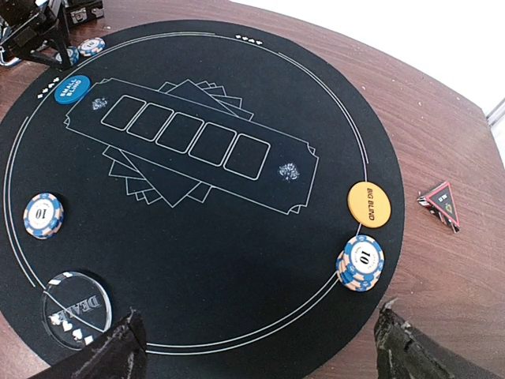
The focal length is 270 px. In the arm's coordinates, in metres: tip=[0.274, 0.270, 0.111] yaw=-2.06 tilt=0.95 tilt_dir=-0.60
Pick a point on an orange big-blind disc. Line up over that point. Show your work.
Orange big-blind disc: pixel (368, 204)
Where the gripper would land: (240, 330)
Error right in the picture ≈ 0.123 m
Error up in the picture ≈ 0.109 m
Picture right, in the arm's axes = (cos(yaw), sin(yaw)) = (cos(-2.06), sin(-2.06)) = (-0.470, -0.883)
Picture up, in the arm's axes = (-sin(yaw), cos(yaw)) = (0.883, -0.470)
Move = error right × picture right + error up × picture up = 0.123 × (-0.470, -0.883) + 0.109 × (0.883, -0.470) = (0.038, -0.160) m
Target = tip + move = (0.274, 0.270) + (0.038, -0.160) = (0.312, 0.110) m
Length of the move = √(0.038² + (-0.160)²) = 0.164 m
Already lined up (within 0.02 m)? 0.164 ≥ 0.02, so no
